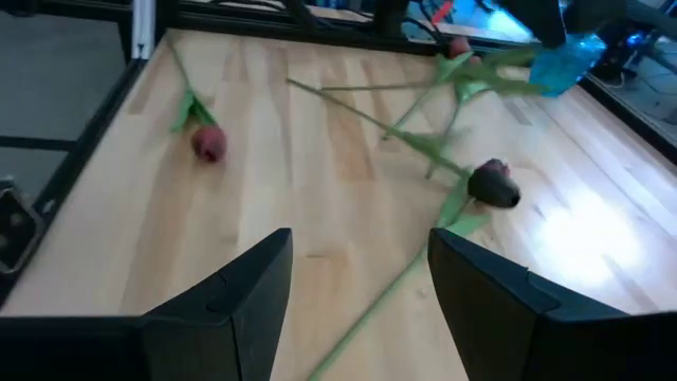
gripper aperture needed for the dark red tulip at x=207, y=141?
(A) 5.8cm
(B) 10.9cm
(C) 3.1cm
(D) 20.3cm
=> (C) 3.1cm
